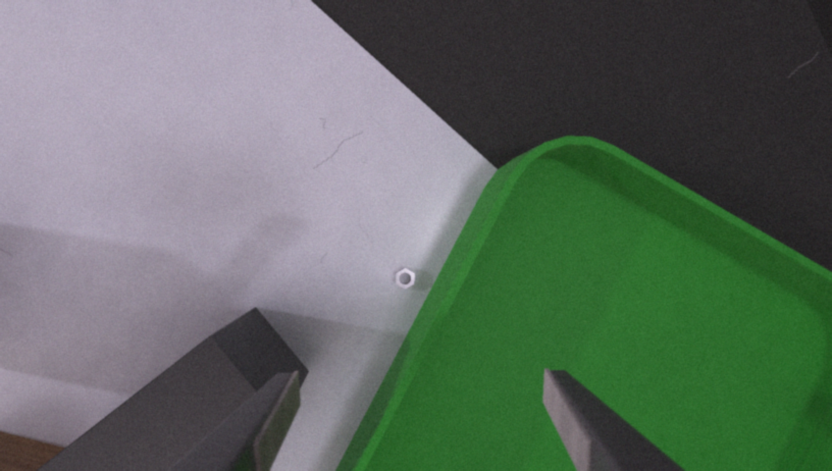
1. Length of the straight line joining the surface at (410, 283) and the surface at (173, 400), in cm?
11.4 centimetres
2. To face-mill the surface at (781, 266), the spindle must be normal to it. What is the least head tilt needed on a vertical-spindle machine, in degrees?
90 deg
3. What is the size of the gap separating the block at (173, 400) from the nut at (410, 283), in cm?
6.5 centimetres
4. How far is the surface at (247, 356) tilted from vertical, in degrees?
0 deg
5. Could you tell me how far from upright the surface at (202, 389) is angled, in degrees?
90 deg
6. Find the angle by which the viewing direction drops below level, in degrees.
85 deg
